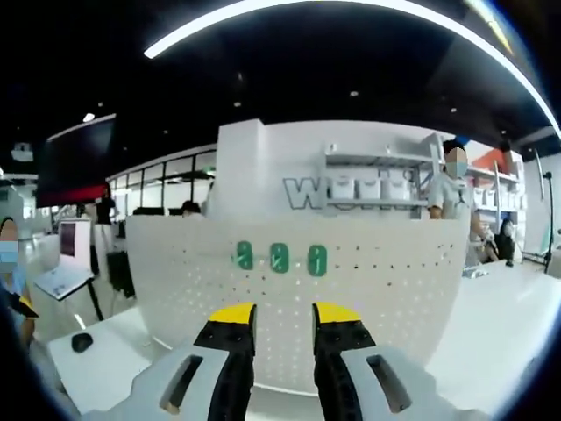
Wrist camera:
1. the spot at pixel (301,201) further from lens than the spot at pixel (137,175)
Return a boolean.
False
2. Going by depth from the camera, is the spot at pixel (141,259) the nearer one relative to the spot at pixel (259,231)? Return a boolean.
False
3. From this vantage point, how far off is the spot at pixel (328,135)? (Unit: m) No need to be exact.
Roughly 2.6 m.
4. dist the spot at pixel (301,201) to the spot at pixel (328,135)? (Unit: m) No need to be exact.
About 1.1 m.
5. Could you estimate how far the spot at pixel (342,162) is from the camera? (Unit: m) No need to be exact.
It's 2.3 m away.
